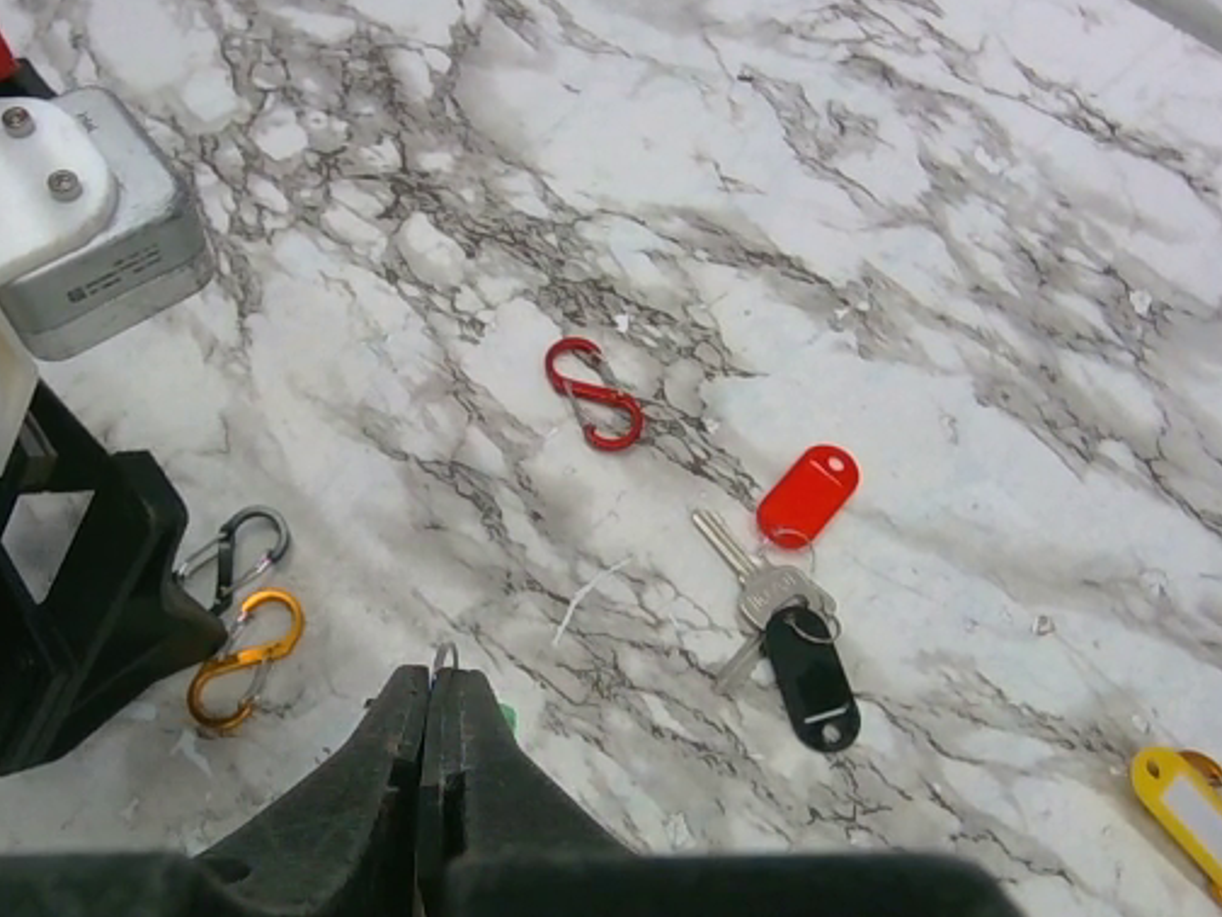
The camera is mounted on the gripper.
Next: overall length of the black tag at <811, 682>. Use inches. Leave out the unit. 1.9
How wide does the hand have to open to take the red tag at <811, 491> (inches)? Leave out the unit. 0.8
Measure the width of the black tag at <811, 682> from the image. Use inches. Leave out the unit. 0.8
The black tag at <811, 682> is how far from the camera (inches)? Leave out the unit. 12.2
